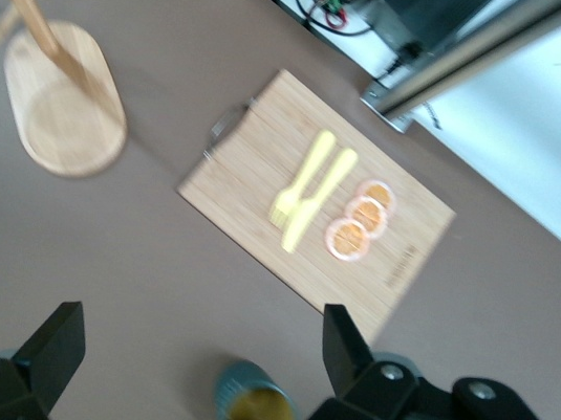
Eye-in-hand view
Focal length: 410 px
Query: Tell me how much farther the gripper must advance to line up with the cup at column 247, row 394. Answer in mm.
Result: about 257 mm
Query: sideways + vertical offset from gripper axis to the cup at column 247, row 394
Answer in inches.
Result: 1.2 in to the right, then 7.9 in down
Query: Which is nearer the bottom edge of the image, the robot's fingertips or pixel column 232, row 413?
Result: pixel column 232, row 413
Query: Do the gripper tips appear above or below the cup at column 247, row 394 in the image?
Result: above
